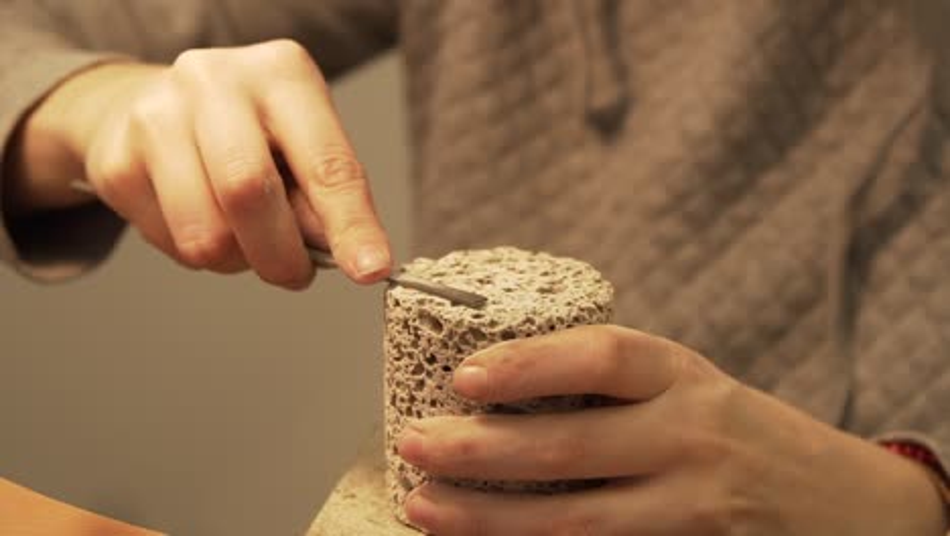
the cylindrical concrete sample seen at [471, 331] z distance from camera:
53.4 centimeters
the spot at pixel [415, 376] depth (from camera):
55.3 centimeters
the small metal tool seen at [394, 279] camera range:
56.0 centimeters
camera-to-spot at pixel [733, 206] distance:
77.9 centimeters
